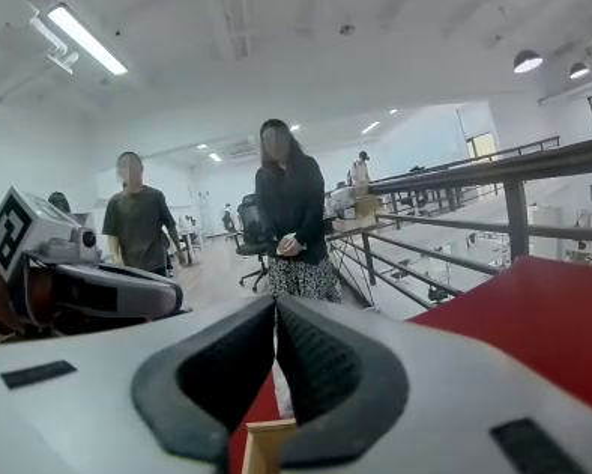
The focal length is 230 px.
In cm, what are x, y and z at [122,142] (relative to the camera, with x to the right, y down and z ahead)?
(-312.3, -157.9, 314.7)

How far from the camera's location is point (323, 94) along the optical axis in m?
3.413

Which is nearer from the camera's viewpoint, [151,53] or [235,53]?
[151,53]

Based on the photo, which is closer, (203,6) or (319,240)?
(319,240)

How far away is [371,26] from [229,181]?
454.4cm

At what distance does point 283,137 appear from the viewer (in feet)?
4.311

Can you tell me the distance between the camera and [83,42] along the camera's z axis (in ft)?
3.703

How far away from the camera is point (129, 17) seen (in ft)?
4.841

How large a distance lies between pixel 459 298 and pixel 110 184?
5.003 meters

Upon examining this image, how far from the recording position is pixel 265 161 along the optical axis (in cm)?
139.9

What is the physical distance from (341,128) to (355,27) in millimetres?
2635

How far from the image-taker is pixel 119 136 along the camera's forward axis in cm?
309.9

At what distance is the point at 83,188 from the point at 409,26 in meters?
6.802

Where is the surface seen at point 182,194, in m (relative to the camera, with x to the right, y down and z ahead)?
(-2.817, -0.972, 5.152)

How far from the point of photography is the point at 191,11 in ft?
5.852

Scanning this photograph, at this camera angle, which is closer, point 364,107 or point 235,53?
point 235,53

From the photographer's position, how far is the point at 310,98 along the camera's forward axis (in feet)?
11.192
